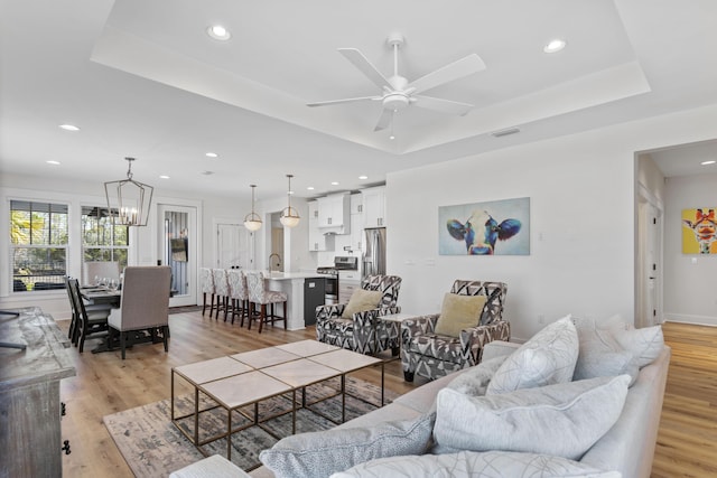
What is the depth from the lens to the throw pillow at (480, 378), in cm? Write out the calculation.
Edge pixels: (446, 387), (507, 356)
True size parallel to the image plane ≈ 26.0 cm
Size in the image = sqrt((507 - 446)^2 + (387 - 356)^2) = 68 px
Focal length ≈ 370 px
Depth = focal length * true size / size in the image = 370 * 26.0 / 68 = 141.5 cm
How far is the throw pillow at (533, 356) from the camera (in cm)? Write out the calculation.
Edge pixels: (490, 378), (576, 364)
True size parallel to the image plane ≈ 28.8 cm
Size in the image = sqrt((576 - 490)^2 + (378 - 364)^2) = 87 px
Depth = focal length * true size / size in the image = 370 * 28.8 / 87 = 122.5 cm
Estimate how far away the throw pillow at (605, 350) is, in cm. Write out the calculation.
Edge pixels: (588, 318), (588, 378)
True size parallel to the image plane ≈ 23.6 cm
Size in the image = 378 - 318 = 60 px
Depth = focal length * true size / size in the image = 370 * 23.6 / 60 = 145.5 cm
